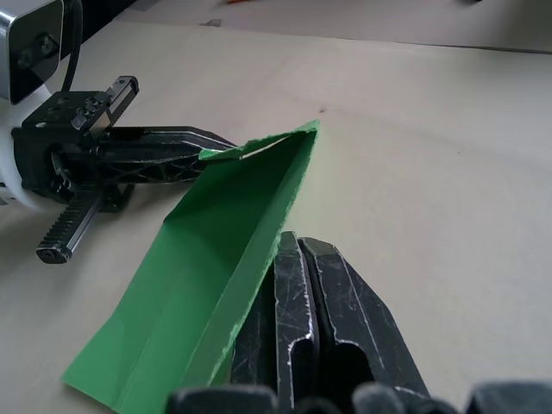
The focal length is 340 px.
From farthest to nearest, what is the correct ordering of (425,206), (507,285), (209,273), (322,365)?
(209,273) > (425,206) > (507,285) > (322,365)

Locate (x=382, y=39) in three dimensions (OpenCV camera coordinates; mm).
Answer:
(61, -96, 194)

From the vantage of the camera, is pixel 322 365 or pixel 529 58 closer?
pixel 322 365

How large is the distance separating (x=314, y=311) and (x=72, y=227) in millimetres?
139

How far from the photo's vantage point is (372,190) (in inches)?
5.45

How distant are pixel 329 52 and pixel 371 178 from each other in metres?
0.11

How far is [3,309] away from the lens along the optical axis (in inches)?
7.82

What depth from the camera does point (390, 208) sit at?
129 millimetres

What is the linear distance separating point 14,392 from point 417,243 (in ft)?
0.62

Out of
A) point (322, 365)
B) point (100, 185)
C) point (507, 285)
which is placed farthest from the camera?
point (100, 185)

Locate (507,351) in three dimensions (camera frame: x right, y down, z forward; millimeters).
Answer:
(61, 39, 88)

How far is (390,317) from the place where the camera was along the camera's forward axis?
0.211 ft

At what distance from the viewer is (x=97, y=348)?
152 millimetres

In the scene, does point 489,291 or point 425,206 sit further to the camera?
point 425,206

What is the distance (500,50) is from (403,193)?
0.291 feet

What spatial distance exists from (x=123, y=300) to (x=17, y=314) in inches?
3.11

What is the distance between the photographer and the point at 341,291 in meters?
0.07

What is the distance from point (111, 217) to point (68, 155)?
5.4 cm

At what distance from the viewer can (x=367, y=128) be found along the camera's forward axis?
160 mm

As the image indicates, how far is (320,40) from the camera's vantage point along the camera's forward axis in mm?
223

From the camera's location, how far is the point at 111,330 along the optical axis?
15.6cm

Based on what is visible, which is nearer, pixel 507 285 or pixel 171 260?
pixel 507 285

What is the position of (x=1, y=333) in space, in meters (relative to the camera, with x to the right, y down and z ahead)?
(-0.154, 0.071, 0.186)
